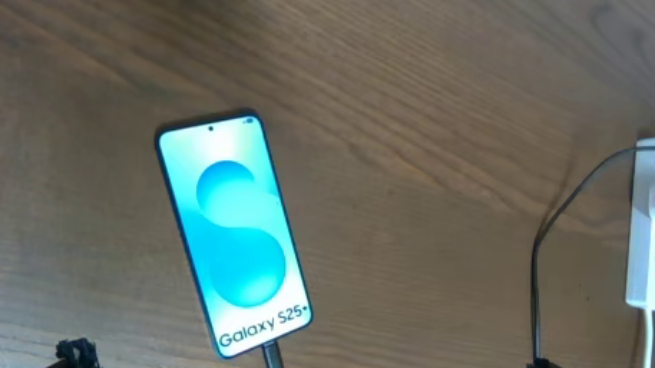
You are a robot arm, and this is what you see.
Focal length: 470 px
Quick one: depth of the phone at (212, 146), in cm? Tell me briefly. Along the camera's viewing axis, the phone at (212, 146) is 30.8 centimeters out.
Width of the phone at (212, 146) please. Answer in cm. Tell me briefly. A grasp on the phone at (212, 146) requires a jaw opening of about 7.2 centimeters.
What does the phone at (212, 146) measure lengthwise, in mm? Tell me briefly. The estimated length of the phone at (212, 146) is 161 millimeters.
